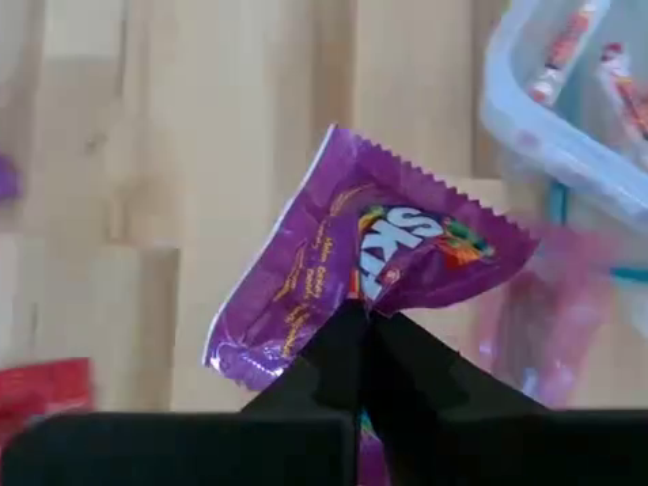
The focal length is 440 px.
The estimated depth of the purple candy packet at (360,264) from the camera is 4.1 inches.
The estimated depth of the surface at (554,240) from the camera is 9.4 inches.
The estimated depth of the surface at (173,190) from the camera is 9.6 inches.
The estimated depth of the surface at (520,288) from the camera is 9.3 inches.
